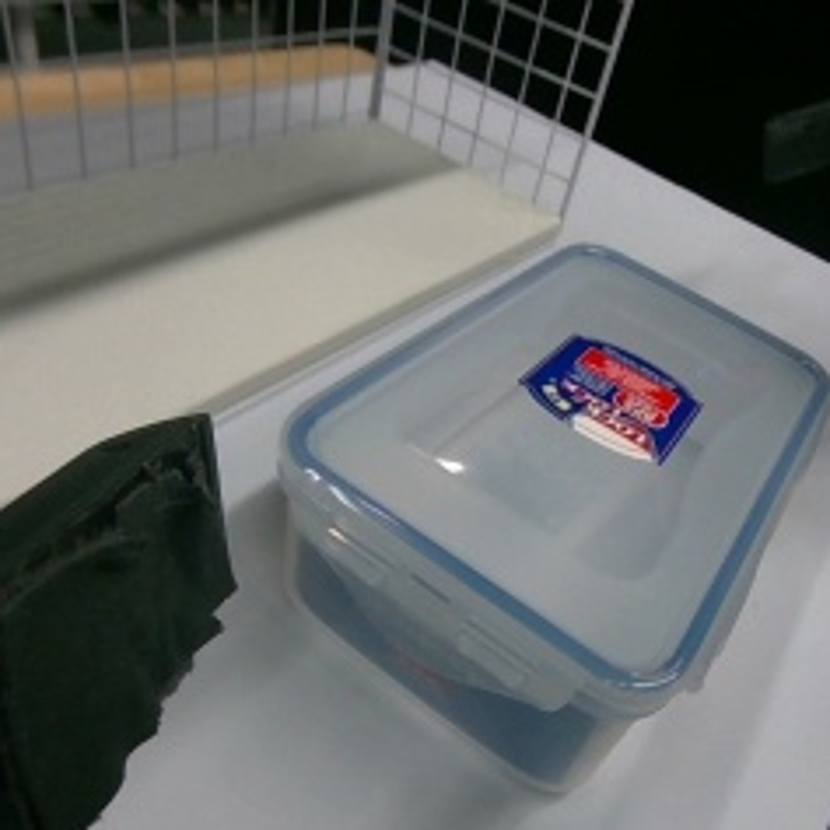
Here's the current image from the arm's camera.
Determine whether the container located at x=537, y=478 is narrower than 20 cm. yes
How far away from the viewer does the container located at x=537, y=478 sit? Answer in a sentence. Relative to the camera, the container located at x=537, y=478 sits at a depth of 21 cm.
